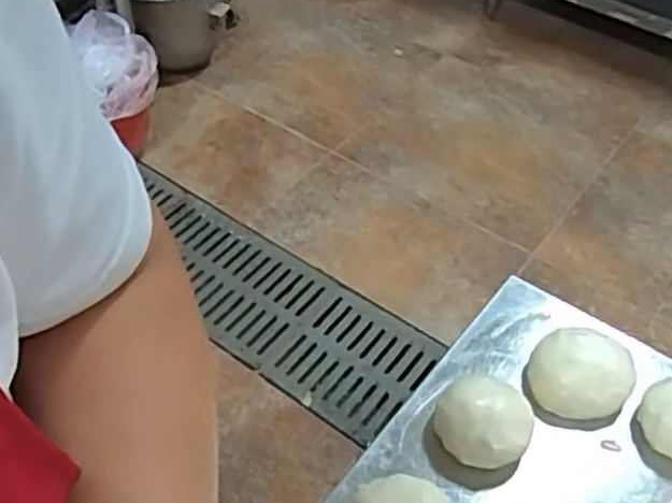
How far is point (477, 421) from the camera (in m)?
0.565
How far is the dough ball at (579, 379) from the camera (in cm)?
61.4
